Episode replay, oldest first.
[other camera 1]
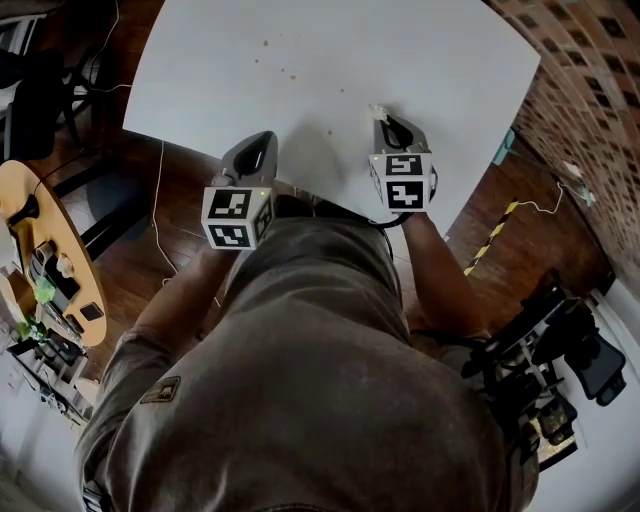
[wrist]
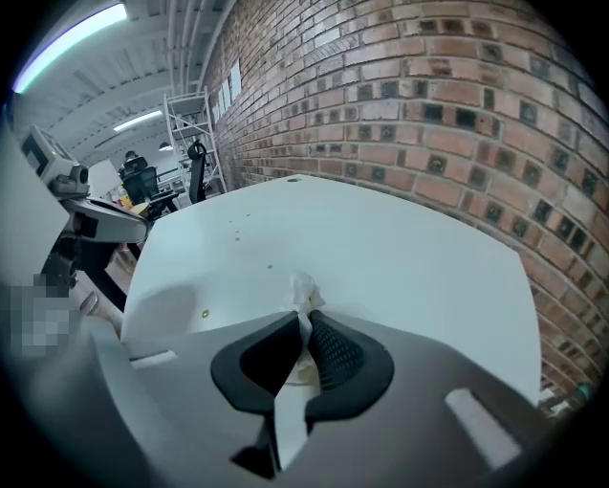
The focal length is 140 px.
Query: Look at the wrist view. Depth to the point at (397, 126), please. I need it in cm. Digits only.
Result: 26.6
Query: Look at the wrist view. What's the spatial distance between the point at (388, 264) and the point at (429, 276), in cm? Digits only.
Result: 5.5
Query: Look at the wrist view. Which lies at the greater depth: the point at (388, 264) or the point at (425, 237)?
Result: point at (425, 237)
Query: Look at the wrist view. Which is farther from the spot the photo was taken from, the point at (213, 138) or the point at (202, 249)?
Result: point at (213, 138)
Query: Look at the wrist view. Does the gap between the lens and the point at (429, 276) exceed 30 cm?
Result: no
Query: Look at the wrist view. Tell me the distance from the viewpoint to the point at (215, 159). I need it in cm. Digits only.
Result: 181.5
